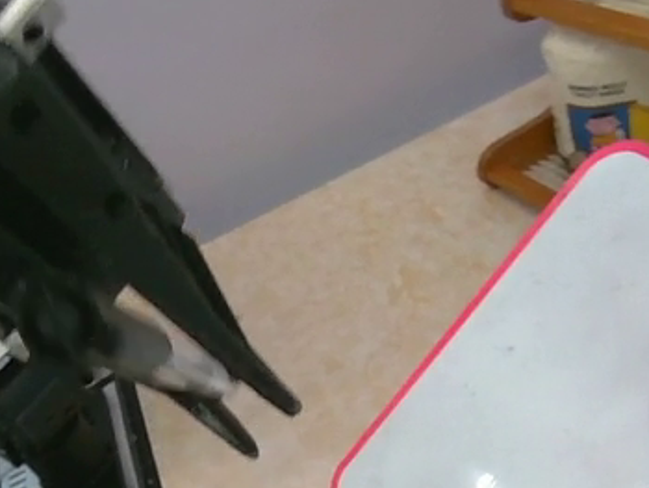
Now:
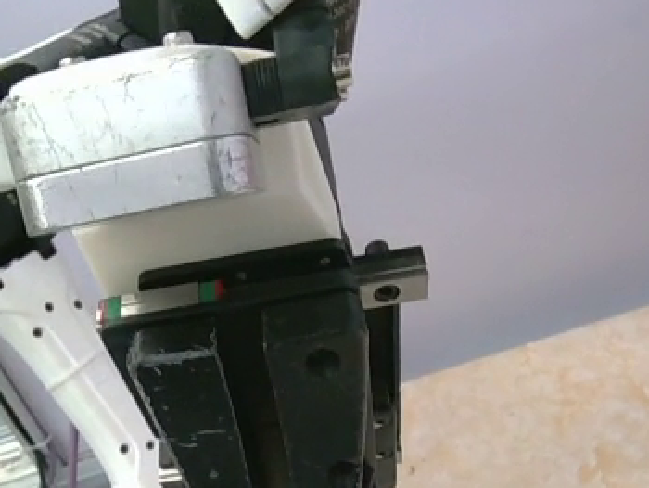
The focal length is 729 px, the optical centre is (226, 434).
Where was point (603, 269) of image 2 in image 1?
[387, 101]
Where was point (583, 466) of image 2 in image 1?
[391, 287]
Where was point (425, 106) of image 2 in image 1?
out of view
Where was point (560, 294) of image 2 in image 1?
[351, 130]
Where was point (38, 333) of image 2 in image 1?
out of view
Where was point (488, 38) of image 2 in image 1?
out of view
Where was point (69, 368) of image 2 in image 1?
out of view
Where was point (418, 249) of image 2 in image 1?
moved
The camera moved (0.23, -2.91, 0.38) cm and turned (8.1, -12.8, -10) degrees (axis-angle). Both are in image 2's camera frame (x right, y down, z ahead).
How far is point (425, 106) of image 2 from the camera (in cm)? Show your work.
In image 1: out of view, so can't triangulate
Estimated depth ~ 68.2 cm
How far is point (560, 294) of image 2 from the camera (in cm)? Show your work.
In image 1: (351, 130)
Lens distortion: small
Corrected for the turn = (351, 130) rotated by (-8.1, 12.8, 10) degrees = (562, 268)
Shift in y = 268 - 294 = -26 px
Pixels from centre = 268 - 434 = -166 px
Depth = (focal length * move down - pixels from centre * move ahead) / shift = (729 * (-2.91) - (-166) * 0.38) / (-26) = (-2121.39 - (-63.08)) / (-26) = -2058.31 / (-26) = 79.2 cm
